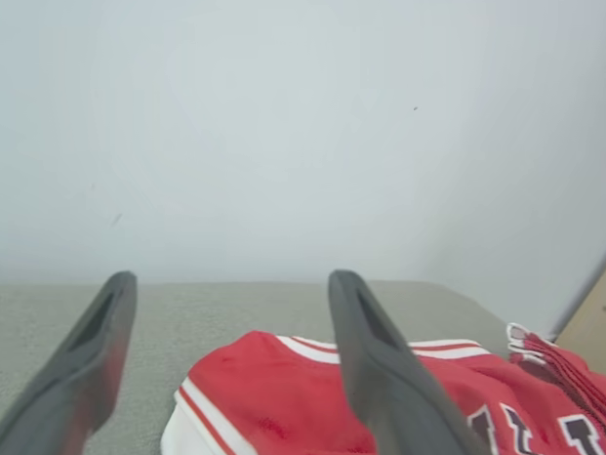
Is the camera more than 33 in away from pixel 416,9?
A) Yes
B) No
B) No
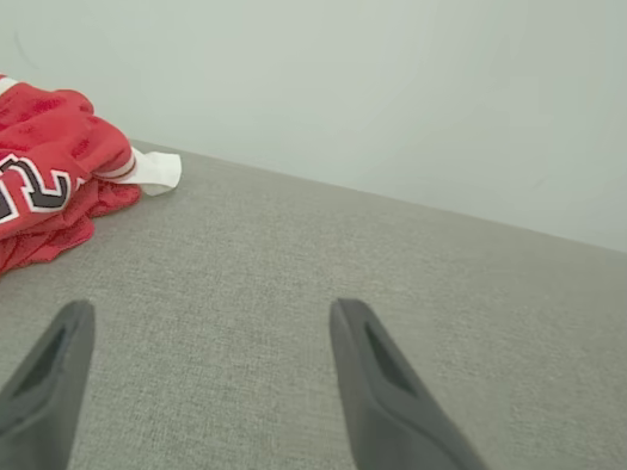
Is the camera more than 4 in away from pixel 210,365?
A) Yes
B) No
A) Yes
